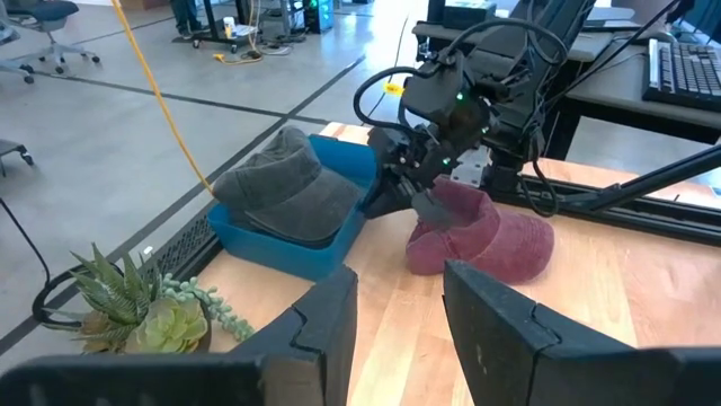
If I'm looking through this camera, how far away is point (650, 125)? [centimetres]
roughly 77.0 centimetres
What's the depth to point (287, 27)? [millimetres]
roughly 4505 millimetres
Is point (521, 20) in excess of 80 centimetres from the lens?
no
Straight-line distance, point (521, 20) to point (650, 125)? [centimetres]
roughly 56.6 centimetres
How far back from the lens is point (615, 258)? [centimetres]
roughly 50.8 centimetres
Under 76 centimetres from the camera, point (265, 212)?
yes
